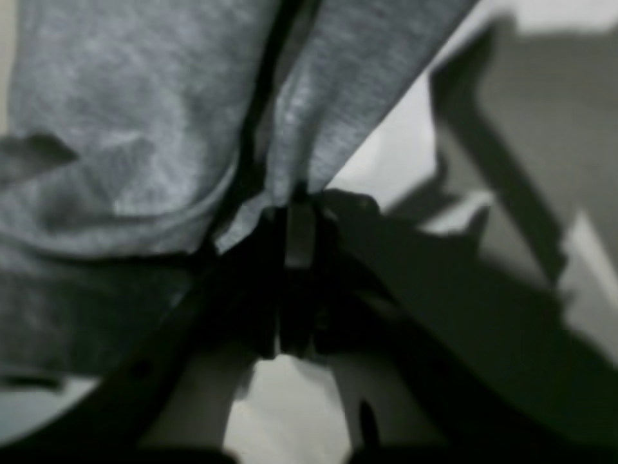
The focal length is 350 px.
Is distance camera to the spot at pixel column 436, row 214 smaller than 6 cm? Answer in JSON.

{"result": false}

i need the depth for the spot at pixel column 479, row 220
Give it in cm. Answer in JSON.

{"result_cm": 11.0}

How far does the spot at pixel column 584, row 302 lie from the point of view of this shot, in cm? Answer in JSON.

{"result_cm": 10.7}

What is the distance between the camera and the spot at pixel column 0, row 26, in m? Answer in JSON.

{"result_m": 0.169}

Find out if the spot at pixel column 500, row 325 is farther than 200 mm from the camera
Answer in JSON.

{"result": false}

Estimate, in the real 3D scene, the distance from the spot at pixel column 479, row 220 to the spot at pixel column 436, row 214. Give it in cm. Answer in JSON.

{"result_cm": 1.2}

